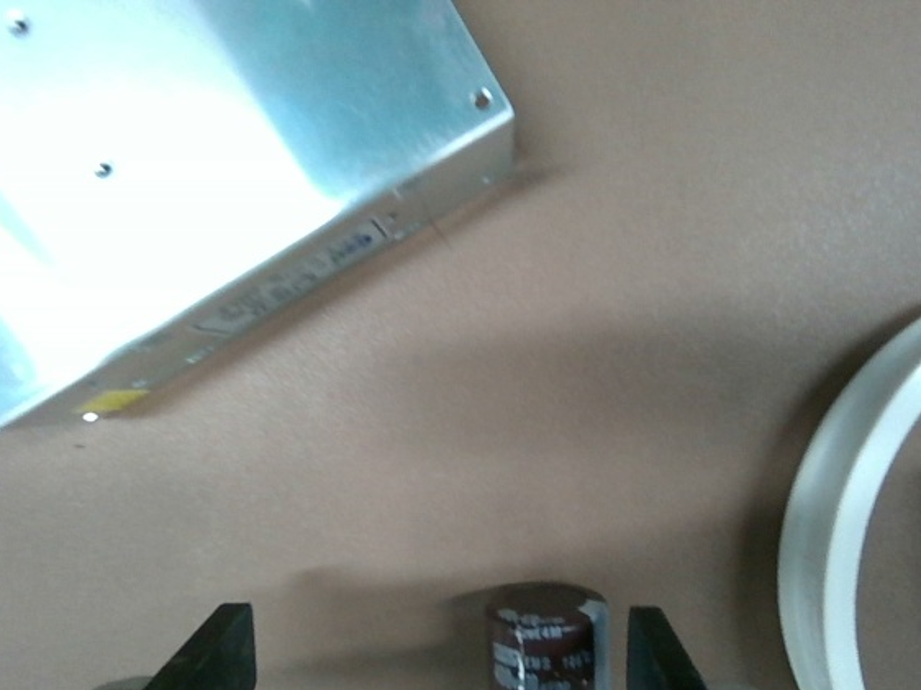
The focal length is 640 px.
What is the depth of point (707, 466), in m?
0.167
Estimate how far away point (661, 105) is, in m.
0.164
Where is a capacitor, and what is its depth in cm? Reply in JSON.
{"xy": [543, 682], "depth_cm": 14.2}
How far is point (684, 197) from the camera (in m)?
0.165
